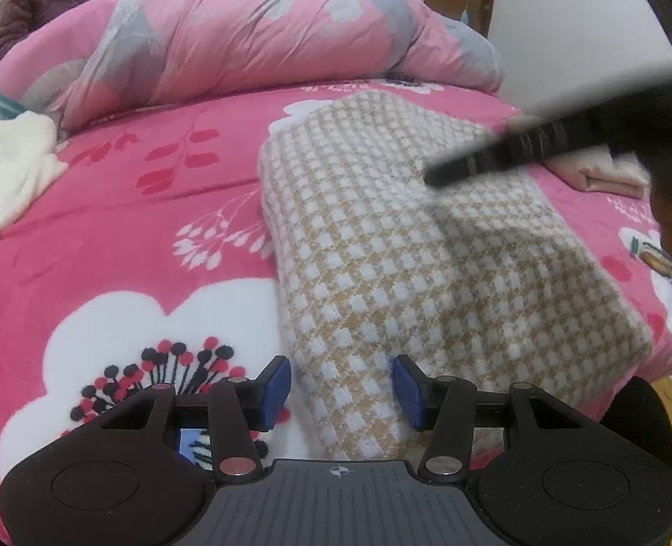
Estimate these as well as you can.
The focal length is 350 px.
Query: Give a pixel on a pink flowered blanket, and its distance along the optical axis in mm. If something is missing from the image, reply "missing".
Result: 121,210, 309 mm
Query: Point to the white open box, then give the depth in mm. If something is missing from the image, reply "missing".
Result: missing
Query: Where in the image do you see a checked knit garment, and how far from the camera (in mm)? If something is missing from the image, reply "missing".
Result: 433,257, 175 mm
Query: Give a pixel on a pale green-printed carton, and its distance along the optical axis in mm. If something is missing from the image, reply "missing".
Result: missing
